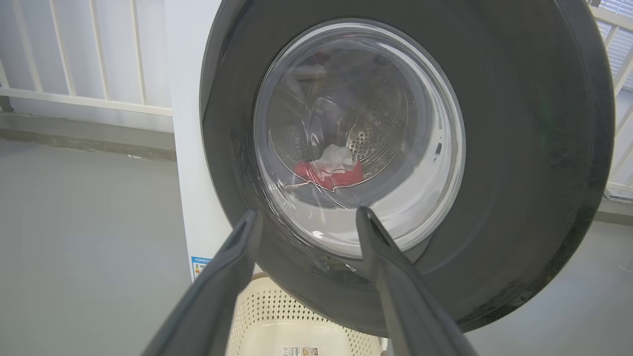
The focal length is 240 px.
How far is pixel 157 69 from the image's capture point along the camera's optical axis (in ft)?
3.143

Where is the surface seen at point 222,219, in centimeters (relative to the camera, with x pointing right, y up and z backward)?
(-18.1, -9.2, -46.4)

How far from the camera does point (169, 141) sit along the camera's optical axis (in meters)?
1.066

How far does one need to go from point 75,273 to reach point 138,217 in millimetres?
236

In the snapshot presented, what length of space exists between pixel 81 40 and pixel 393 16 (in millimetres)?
1220

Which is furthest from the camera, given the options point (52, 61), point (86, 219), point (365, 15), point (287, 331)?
point (52, 61)

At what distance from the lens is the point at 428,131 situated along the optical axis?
42.2cm

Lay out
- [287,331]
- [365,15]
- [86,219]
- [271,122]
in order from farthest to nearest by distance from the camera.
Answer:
[86,219]
[287,331]
[271,122]
[365,15]

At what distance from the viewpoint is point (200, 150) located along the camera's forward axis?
1.314 ft

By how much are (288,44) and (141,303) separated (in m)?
0.629

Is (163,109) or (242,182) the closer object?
(242,182)

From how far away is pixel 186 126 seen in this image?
384mm

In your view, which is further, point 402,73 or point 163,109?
point 163,109

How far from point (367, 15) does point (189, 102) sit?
28.5cm

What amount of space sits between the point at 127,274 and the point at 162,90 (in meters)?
0.746

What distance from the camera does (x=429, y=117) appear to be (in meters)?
0.409

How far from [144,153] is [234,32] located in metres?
1.012

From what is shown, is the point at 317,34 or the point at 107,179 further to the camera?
the point at 107,179

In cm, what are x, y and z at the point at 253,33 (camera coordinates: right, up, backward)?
(-8.1, 18.1, -31.1)

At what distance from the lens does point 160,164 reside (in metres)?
1.105

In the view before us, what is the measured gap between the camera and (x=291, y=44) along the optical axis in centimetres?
33.5

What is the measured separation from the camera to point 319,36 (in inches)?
13.52

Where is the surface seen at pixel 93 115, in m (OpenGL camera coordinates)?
(-1.036, 0.263, -1.080)
